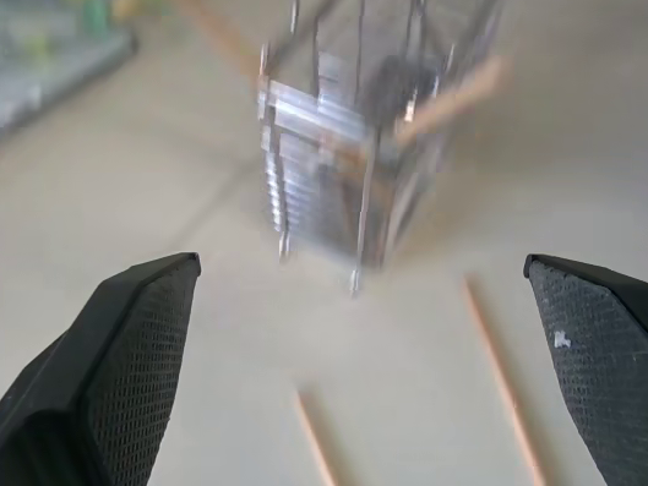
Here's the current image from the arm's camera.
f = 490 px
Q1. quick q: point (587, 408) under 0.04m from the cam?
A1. No

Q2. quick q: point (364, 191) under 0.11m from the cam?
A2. No

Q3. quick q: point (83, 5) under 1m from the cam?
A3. Yes

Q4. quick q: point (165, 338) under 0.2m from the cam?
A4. Yes

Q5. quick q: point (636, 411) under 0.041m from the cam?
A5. No

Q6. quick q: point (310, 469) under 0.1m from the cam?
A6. No

